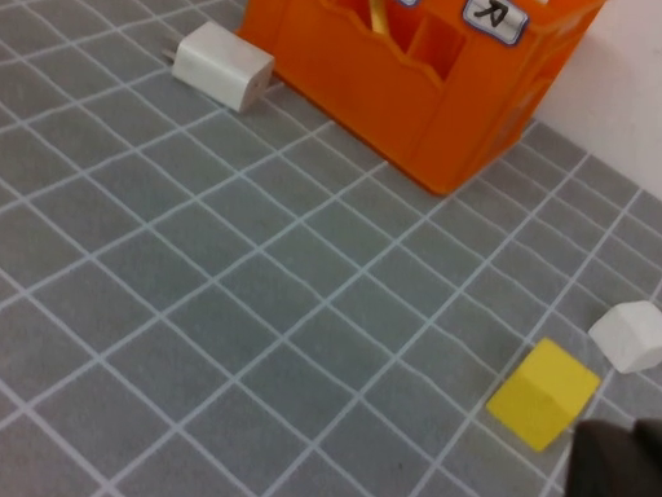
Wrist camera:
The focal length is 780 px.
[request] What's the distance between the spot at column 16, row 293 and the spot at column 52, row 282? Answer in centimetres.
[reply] The spot at column 16, row 293 and the spot at column 52, row 282 sit about 1.8 centimetres from each other.
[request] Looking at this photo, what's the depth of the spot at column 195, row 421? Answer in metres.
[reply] From the lens, the spot at column 195, row 421 is about 0.349 metres away.
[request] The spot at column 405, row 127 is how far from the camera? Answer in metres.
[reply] The spot at column 405, row 127 lies at roughly 0.525 metres from the camera.
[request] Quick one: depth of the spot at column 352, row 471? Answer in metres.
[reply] The distance from the camera to the spot at column 352, row 471 is 0.360 metres.
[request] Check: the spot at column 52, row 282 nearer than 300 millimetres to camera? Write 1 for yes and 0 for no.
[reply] 0
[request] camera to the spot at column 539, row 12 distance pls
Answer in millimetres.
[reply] The spot at column 539, row 12 lies at roughly 503 millimetres from the camera.
